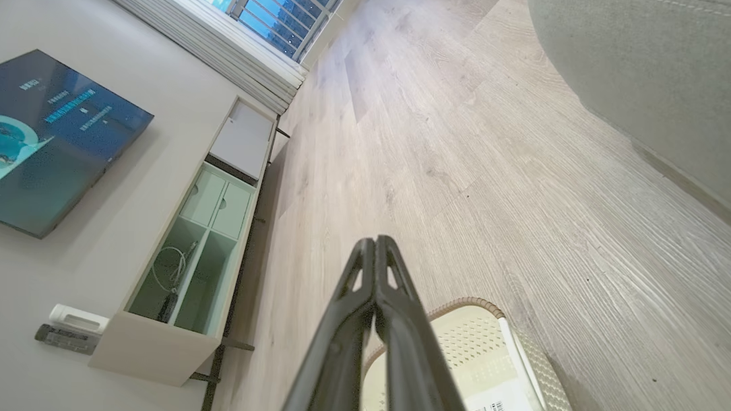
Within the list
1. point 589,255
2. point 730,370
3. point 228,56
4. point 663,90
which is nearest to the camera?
point 663,90

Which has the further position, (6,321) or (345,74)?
(345,74)

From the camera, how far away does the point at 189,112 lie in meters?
2.798

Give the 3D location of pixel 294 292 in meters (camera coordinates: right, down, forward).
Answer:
(-0.281, 0.346, 1.344)

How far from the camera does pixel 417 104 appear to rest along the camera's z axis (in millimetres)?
1252

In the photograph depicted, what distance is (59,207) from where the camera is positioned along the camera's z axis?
1.509 metres

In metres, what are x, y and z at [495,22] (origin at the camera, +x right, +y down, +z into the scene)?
(0.430, -0.604, 1.073)

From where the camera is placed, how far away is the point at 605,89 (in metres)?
0.327

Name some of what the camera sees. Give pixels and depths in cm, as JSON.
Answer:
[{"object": "low cabinet", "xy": [191, 267], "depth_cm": 145.5}, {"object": "wall screen", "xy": [23, 140], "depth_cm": 159.3}, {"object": "basket", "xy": [474, 341], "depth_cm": 51.2}]

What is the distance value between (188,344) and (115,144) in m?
1.377

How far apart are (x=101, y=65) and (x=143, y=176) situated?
3.913ft

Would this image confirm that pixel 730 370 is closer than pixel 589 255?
Yes

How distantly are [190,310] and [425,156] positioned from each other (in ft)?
4.499

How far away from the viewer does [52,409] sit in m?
1.146

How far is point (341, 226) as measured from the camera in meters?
1.284

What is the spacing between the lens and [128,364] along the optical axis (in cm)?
127.1

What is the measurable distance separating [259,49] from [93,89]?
1.876 m

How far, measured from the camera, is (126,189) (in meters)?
1.900
